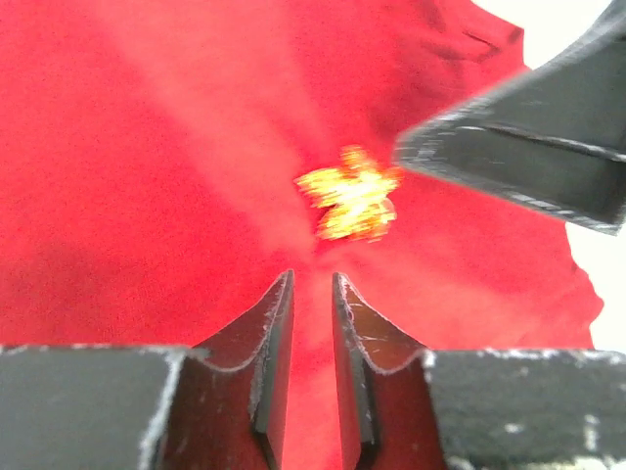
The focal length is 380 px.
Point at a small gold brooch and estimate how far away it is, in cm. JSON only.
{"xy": [355, 188], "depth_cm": 19.0}
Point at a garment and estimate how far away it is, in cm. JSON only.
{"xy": [163, 121], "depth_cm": 16.6}
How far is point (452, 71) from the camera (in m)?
0.23
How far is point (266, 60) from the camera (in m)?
0.19
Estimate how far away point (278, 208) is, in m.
0.18
